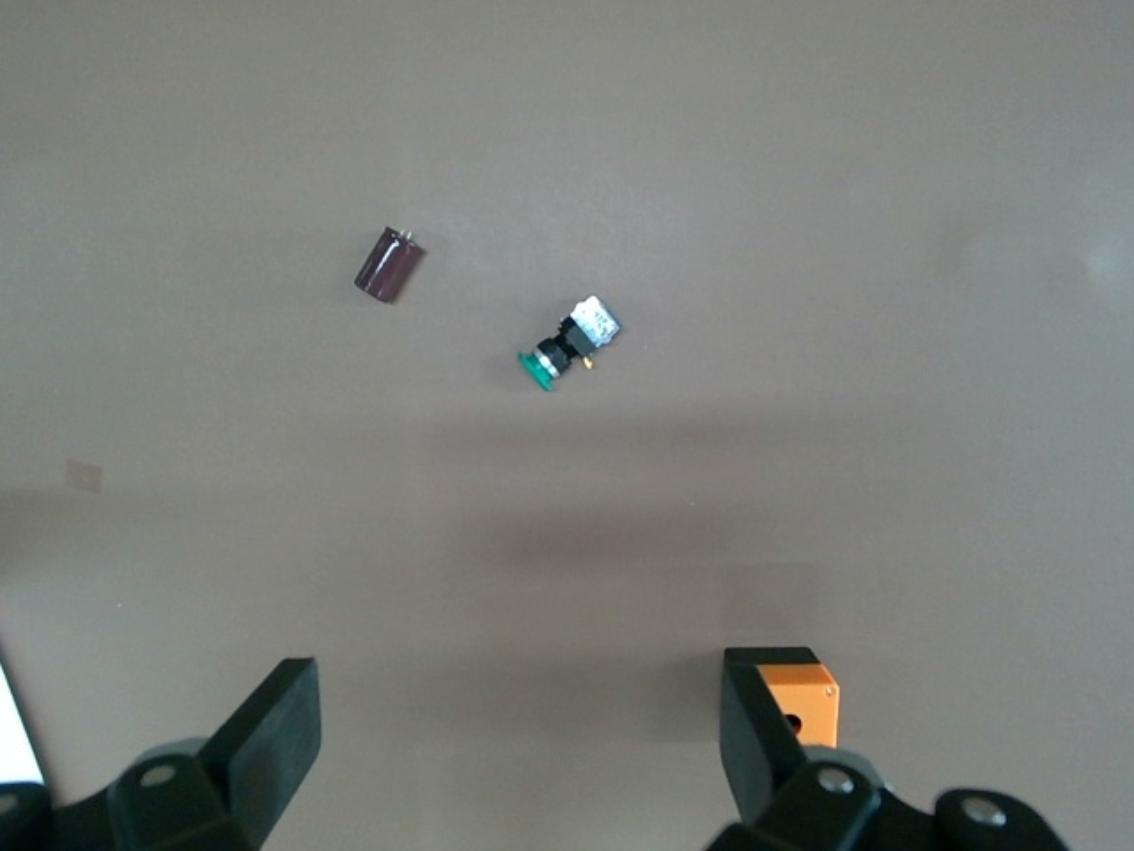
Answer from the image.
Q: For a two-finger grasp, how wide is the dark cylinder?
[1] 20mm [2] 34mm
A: [2]
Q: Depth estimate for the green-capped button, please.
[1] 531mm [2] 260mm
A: [1]
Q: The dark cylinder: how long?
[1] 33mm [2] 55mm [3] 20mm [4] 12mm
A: [2]
